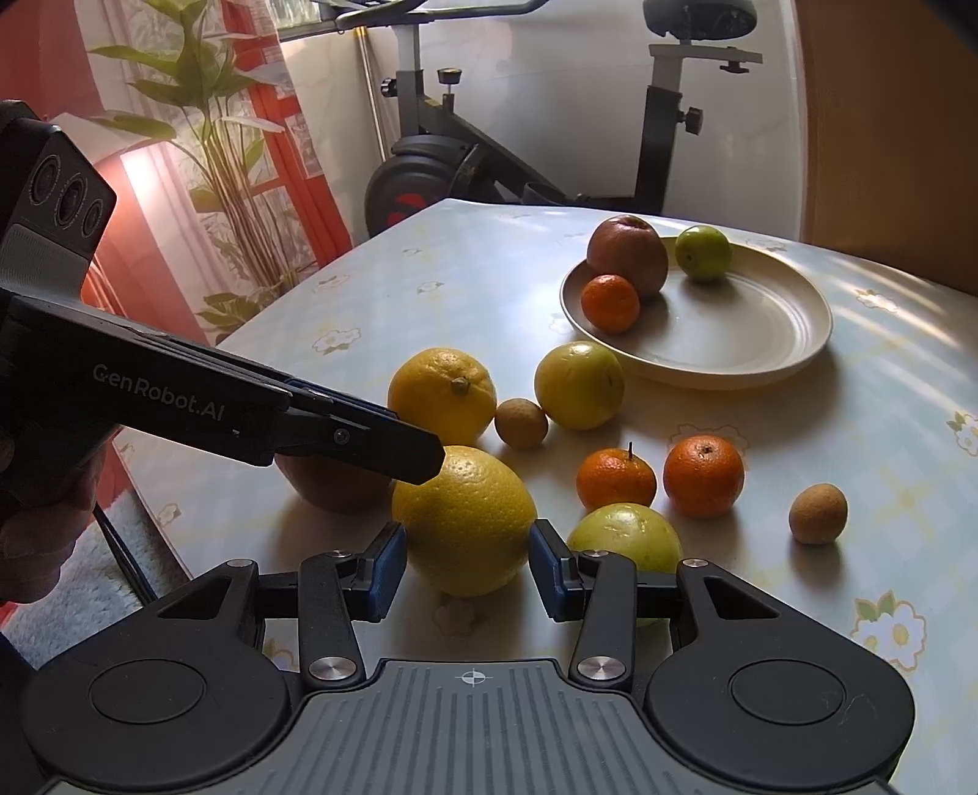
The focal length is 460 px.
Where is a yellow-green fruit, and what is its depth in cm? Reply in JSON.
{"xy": [579, 382], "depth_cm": 22.0}
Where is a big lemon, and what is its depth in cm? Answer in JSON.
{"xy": [470, 520], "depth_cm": 13.6}
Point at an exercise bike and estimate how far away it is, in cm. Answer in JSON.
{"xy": [439, 158], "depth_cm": 92.5}
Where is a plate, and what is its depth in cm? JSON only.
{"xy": [745, 329], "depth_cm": 26.8}
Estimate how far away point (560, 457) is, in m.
0.236
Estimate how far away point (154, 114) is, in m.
0.489
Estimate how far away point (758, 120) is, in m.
0.685
